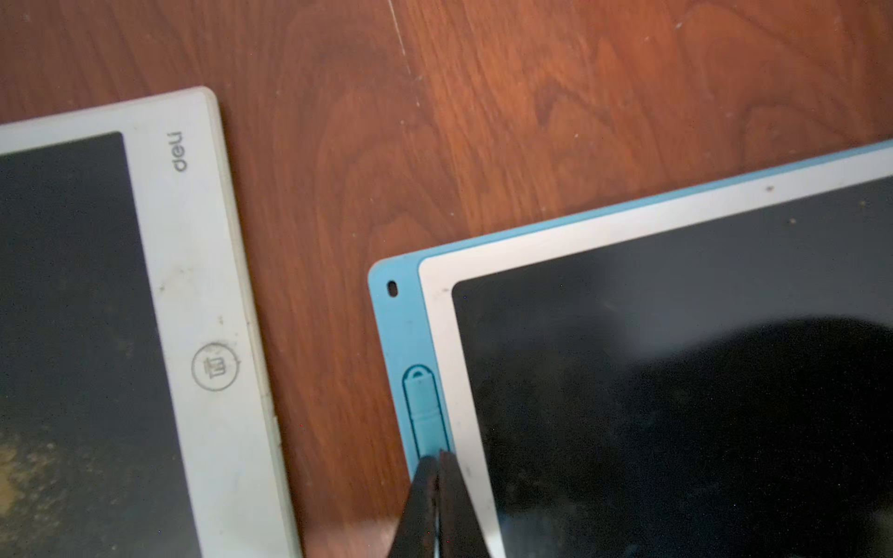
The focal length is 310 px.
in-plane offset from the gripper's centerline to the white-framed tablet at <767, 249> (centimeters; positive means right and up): 10.6, 5.3
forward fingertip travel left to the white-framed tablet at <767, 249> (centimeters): 3.3
